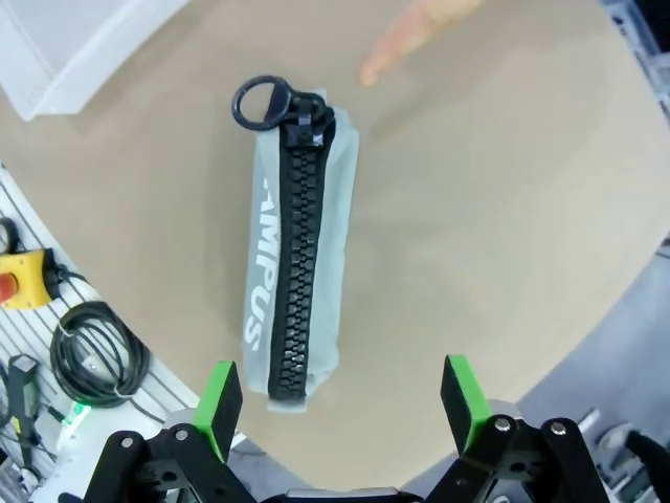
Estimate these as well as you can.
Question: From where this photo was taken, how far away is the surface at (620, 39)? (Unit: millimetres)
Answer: The depth is 286 millimetres.

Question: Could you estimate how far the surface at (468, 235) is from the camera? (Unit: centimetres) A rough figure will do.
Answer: I'd estimate 32 centimetres.

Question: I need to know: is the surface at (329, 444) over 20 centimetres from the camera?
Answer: Yes.

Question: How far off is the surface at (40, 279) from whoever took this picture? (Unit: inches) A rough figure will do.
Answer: Maybe 15 inches.

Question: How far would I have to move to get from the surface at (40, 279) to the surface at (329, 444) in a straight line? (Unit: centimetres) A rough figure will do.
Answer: About 41 centimetres, straight-line.

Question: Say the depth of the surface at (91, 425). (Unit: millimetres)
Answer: It's 404 millimetres away.

